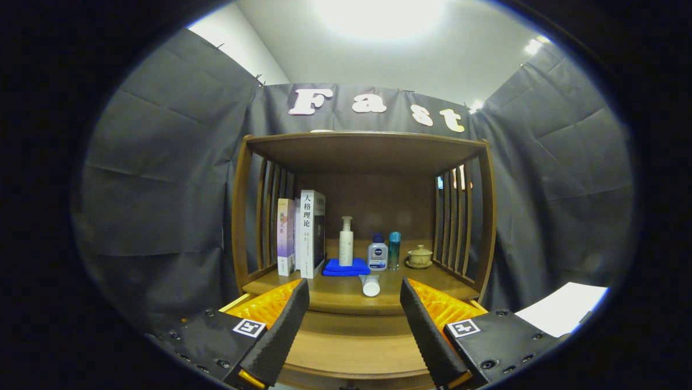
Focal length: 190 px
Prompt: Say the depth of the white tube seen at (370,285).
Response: 35.3 cm.

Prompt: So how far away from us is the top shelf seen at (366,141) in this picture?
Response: 39.5 cm.

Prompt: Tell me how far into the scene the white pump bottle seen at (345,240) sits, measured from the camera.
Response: 56.5 cm.

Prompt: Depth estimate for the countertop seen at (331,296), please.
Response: 35.0 cm.

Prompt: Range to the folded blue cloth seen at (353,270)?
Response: 49.9 cm.

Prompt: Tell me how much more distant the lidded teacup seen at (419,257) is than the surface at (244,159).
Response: 15.9 cm.

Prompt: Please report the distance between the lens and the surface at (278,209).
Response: 48.1 cm.

